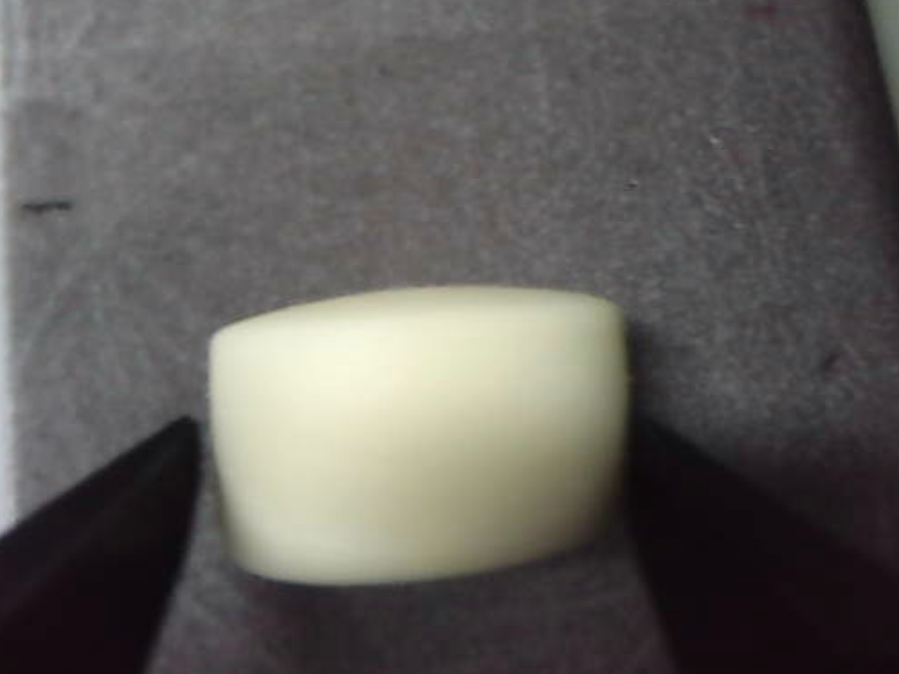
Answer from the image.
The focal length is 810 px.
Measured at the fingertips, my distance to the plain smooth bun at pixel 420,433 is 2.5 centimeters.
